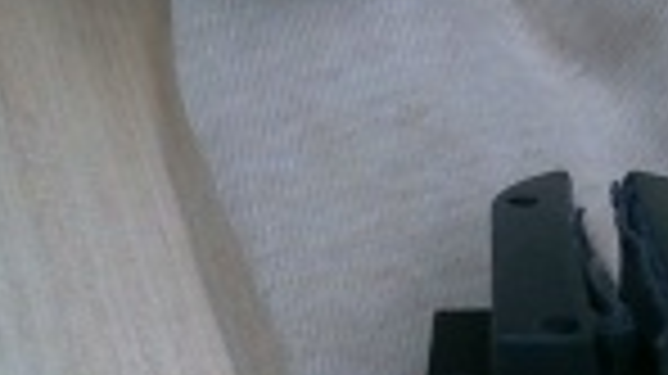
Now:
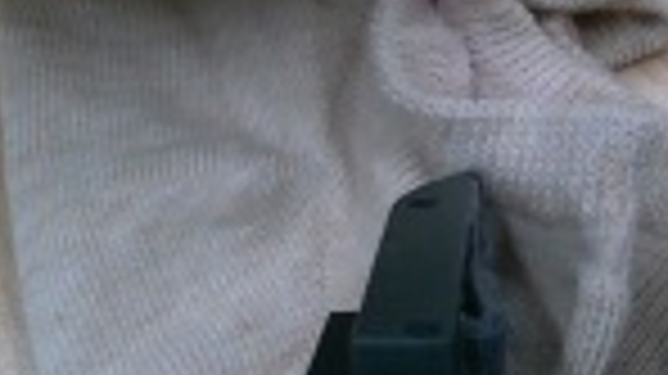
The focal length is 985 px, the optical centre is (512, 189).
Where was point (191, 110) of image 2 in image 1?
out of view
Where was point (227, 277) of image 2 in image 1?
out of view
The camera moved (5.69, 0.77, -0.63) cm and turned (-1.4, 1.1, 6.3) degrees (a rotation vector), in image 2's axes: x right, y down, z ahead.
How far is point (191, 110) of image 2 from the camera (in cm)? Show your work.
In image 1: out of view, so can't triangulate
Depth: about 11.3 cm
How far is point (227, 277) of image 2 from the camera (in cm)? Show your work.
In image 1: out of view, so can't triangulate
Depth: about 10.4 cm
